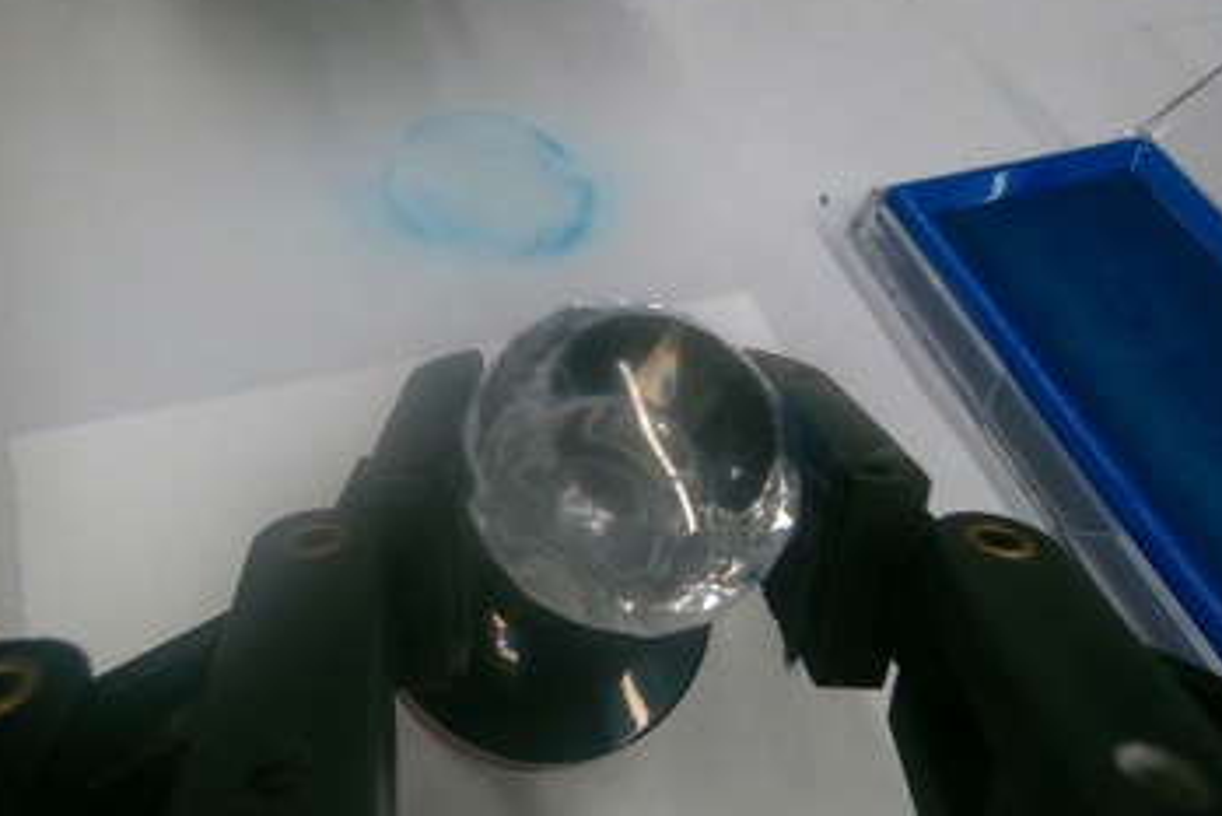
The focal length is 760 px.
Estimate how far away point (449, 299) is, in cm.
15.7
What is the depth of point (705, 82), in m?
0.204
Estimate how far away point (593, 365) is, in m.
0.086
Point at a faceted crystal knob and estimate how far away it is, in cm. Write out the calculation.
Location: (635, 478)
Endpoints: (475, 478), (787, 460)
Size in the image = √((787 - 475)² + (478 - 460)²) = 313 px
Physical size ≈ 3.4 cm
Distance from the camera = focal length × physical size / size in the image = 760 × 3.4 / 313 = 8.3 cm
